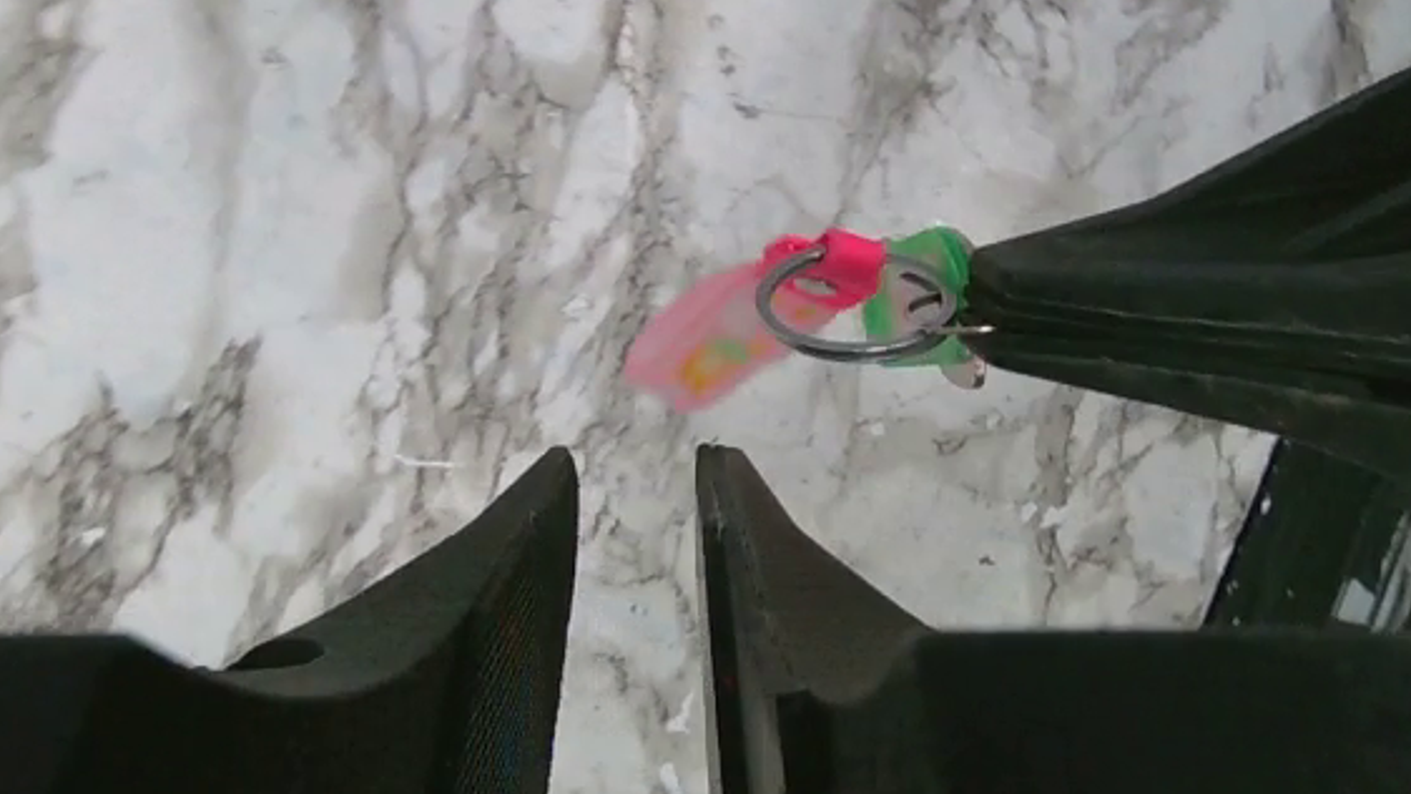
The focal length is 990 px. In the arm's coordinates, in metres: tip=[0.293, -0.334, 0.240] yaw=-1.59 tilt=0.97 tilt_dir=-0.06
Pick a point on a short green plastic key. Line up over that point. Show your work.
Short green plastic key: pixel (927, 265)
Spot straight below the gripper: (619, 455)
Error right in the picture ≈ 0.042 m
Error up in the picture ≈ 0.030 m
Picture right, in the arm's axes = (cos(yaw), sin(yaw)) = (cos(-1.59), sin(-1.59)) = (-0.019, -1.000)
Picture up, in the arm's axes = (-sin(yaw), cos(yaw)) = (1.000, -0.019)
Move = error right · picture right + error up · picture up = 0.042 · (-0.019, -1.000) + 0.030 · (1.000, -0.019) = (0.029, -0.043) m
Target = tip + move = (0.293, -0.334) + (0.029, -0.043) = (0.322, -0.377) m
Distance to move = √(0.029² + (-0.043)²) = 0.052 m
Lined up before moving (within 0.02 m)? 0.052 ≥ 0.02, so no
